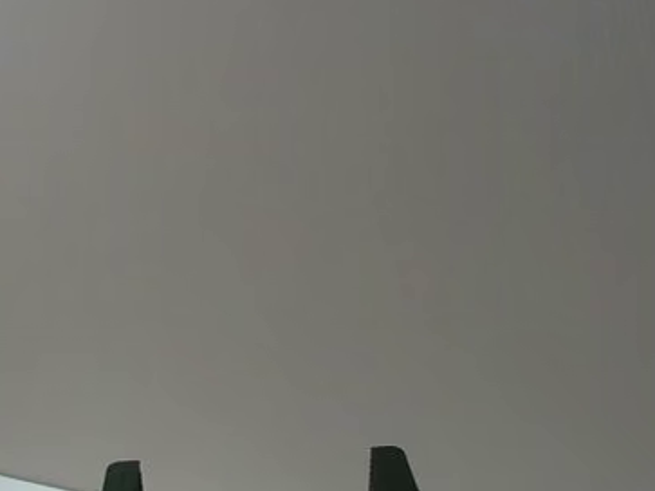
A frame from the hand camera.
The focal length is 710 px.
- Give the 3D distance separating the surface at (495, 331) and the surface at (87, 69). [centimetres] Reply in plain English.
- The estimated distance from the surface at (87, 69) to the surface at (495, 331) is 24.1 cm.
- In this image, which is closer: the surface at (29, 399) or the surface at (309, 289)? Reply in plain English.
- The nearer to the camera, of the surface at (29, 399) and the surface at (309, 289), is the surface at (309, 289).
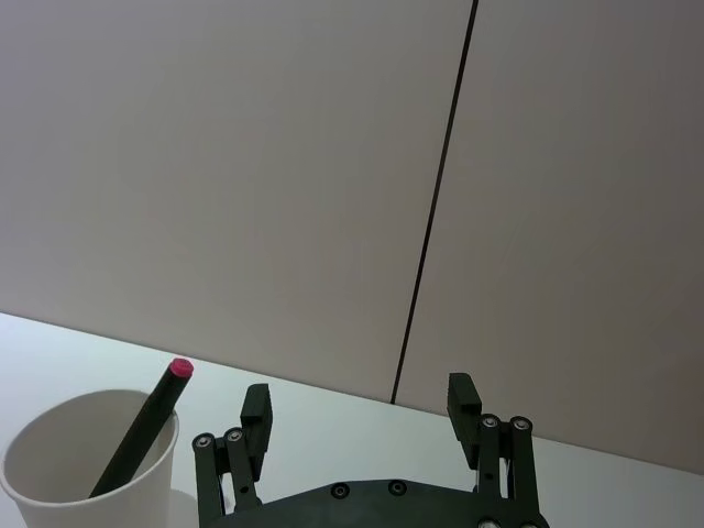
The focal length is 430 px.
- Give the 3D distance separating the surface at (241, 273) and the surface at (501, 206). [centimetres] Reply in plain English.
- The estimated distance from the surface at (501, 206) to the surface at (241, 273) is 25.0 cm.
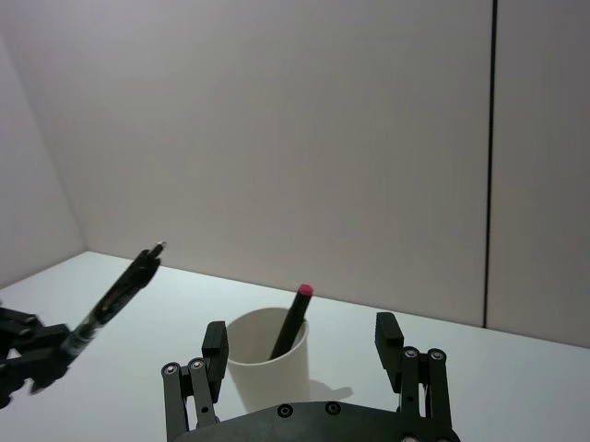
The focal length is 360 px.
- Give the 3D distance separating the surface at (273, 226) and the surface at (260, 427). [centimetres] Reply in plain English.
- The estimated distance from the surface at (260, 427) to the surface at (273, 226) is 46.9 cm.
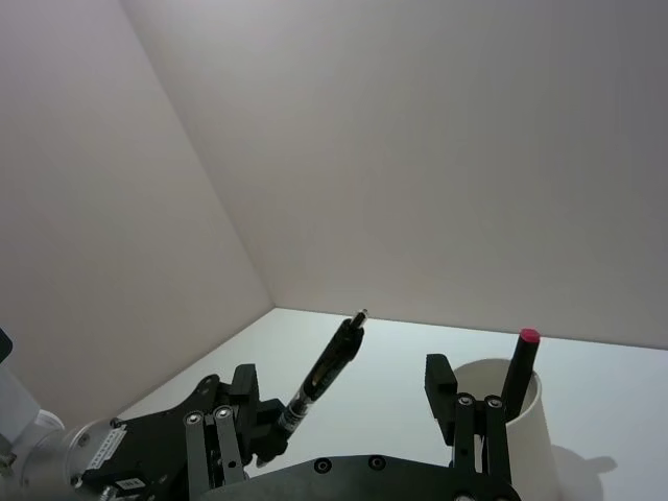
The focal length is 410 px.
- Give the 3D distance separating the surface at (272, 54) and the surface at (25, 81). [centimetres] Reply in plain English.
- The estimated distance from the surface at (25, 81) to the surface at (272, 54) is 42.3 cm.
